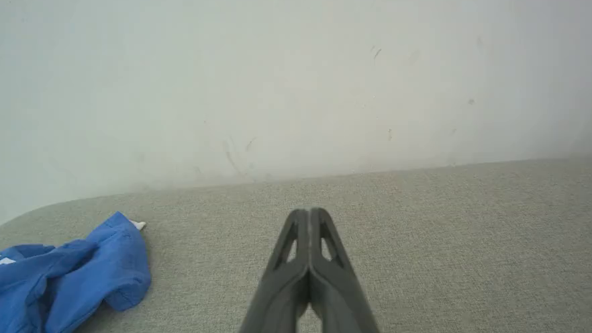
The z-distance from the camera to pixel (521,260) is 10.1 inches.
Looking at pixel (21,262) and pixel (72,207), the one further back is pixel (72,207).
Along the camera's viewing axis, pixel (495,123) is 21.0 inches out.
